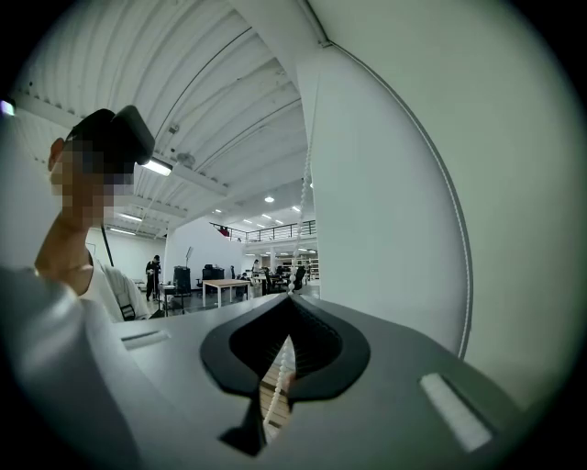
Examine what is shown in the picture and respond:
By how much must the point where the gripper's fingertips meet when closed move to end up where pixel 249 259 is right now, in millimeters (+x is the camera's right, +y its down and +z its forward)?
(-1542, 1046, 4590)

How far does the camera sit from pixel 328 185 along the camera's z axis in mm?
227

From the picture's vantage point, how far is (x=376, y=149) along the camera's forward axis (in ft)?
0.629

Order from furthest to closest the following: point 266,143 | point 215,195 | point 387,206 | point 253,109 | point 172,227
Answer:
point 172,227 → point 215,195 → point 266,143 → point 253,109 → point 387,206

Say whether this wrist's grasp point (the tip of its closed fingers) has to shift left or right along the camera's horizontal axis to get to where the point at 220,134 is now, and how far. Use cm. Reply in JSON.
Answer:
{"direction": "left", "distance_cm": 76.3}

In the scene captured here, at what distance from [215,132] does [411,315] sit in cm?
180.5

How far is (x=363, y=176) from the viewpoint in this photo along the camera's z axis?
19.7 centimetres

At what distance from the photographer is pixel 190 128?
1022 millimetres

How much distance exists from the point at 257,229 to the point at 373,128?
14.999ft

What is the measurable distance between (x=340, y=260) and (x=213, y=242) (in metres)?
4.820

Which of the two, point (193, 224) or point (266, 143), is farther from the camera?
point (193, 224)

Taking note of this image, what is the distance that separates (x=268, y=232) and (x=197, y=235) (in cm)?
227.8

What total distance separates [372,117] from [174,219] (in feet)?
14.548

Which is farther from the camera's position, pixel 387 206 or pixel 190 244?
pixel 190 244

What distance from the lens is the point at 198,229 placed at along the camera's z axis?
151.12 inches

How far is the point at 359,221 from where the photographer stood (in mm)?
192

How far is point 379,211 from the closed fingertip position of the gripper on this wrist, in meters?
0.168

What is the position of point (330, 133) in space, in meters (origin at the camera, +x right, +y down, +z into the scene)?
(0.075, -0.191, 0.242)

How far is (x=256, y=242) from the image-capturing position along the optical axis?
4517mm

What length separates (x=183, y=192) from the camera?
2121mm

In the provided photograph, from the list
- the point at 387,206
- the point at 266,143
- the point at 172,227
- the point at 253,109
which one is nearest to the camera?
the point at 387,206

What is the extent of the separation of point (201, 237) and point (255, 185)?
3231 millimetres

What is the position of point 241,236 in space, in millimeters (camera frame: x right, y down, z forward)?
(-1821, 283, 4653)

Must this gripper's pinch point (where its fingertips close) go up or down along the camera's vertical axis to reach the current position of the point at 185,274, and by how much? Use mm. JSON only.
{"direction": "down", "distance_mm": 1275}

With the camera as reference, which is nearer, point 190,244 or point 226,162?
point 226,162

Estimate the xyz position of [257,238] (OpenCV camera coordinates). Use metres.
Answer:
(-1.232, 0.335, 4.569)

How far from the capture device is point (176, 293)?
2455mm
